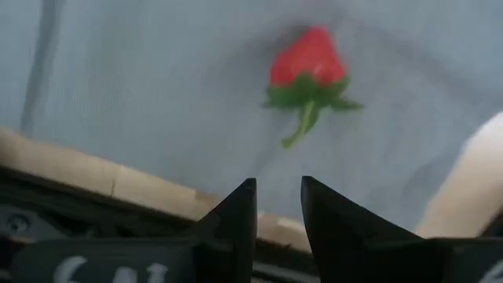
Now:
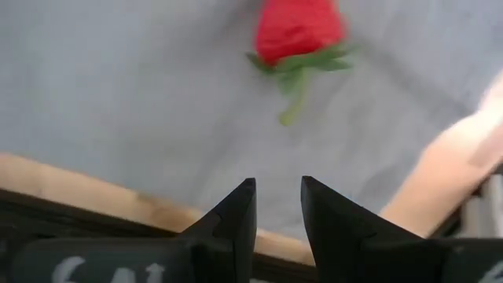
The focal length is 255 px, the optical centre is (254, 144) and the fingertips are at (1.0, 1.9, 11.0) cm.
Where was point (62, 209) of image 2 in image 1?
[131, 206]
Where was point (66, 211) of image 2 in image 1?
[136, 206]
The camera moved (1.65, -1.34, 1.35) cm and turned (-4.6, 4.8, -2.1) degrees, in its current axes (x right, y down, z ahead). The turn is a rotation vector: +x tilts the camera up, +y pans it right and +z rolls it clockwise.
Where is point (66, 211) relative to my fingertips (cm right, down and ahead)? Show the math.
Match in image 1: (136, 206)
Lens distortion: small
Corrected for the turn = (136, 206) rotated by (4.6, -4.8, 2.1) degrees = (109, 182)
Parallax in x = 109 - 66 = 43 px
Pixels from centre = 109 - 254 = -145 px
Depth = (focal length * move right - pixels from centre * move ahead) / parallax = (255 * 1.65 - (-145) * 1.35) / 43 = (420.75 - (-195.75)) / 43 = 616.5 / 43 = 14.3 cm
Right of the camera: about -10.7 cm
Down from the camera: about 3.8 cm
Offset = (right, down, depth) - fingertips = (-10.7, 3.8, 14.3) - (1.0, 1.9, 11.0) = (-11.7, 1.9, 3.3) cm
Between the fingers? no
